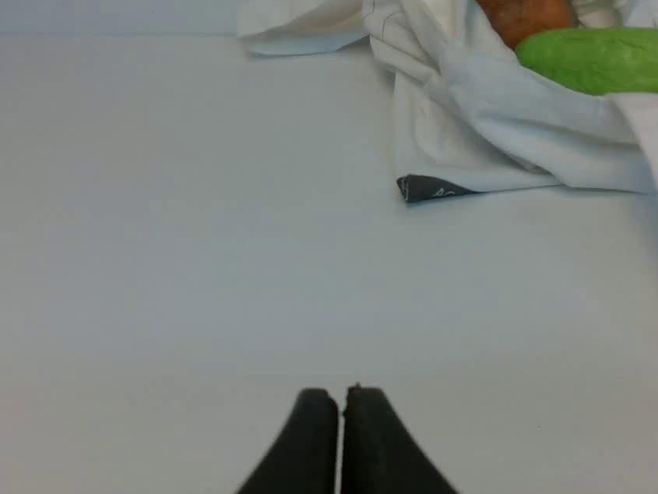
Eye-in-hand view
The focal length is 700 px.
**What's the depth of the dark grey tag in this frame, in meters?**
0.388

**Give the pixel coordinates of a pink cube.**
Not found.

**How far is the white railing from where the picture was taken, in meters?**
No white railing in this image.

